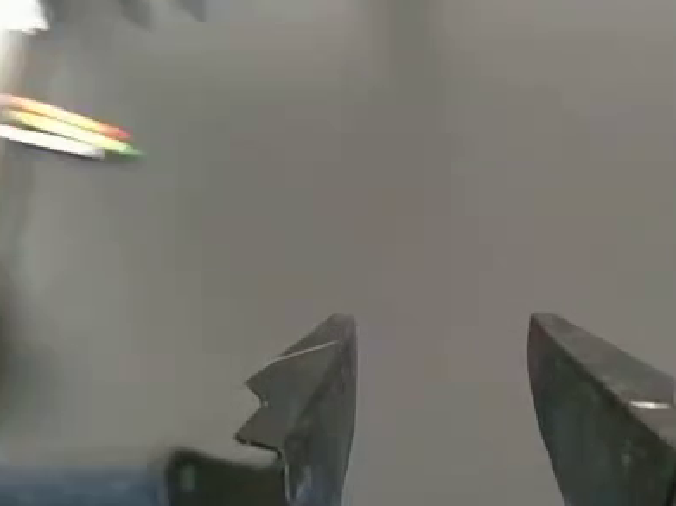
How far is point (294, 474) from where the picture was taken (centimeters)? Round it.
6 centimeters.

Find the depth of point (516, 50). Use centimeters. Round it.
36 centimeters.

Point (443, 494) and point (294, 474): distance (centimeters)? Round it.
20 centimeters.

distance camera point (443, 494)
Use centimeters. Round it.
24 centimeters.

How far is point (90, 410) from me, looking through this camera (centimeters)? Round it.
30 centimeters.

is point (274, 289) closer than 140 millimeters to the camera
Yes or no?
No.

